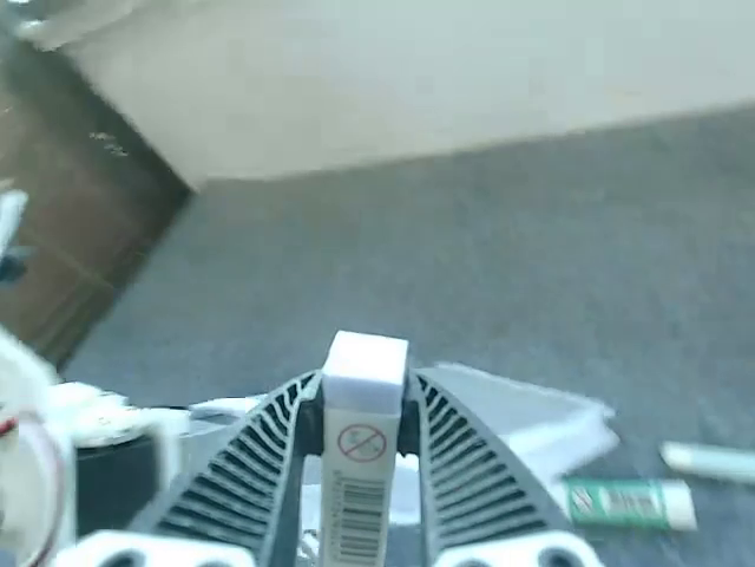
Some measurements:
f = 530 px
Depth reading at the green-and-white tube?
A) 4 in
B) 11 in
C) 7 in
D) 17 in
B
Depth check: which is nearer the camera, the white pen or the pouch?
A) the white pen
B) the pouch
A
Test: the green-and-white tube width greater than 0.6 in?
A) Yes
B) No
A
